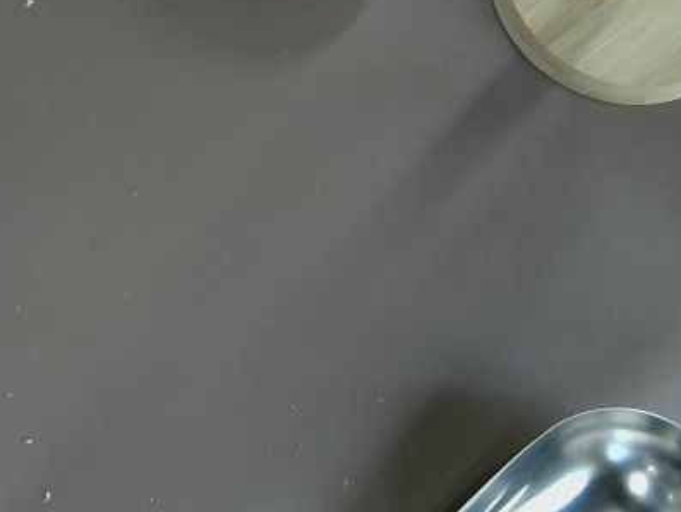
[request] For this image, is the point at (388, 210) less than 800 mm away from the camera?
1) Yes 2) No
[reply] 1) Yes
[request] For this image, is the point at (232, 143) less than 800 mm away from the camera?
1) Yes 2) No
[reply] 1) Yes
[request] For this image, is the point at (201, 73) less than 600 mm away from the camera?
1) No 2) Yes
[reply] 2) Yes
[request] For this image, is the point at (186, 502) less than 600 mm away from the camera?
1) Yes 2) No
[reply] 1) Yes
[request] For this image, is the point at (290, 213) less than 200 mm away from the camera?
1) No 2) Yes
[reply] 1) No
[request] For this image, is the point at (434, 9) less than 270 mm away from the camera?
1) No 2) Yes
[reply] 1) No
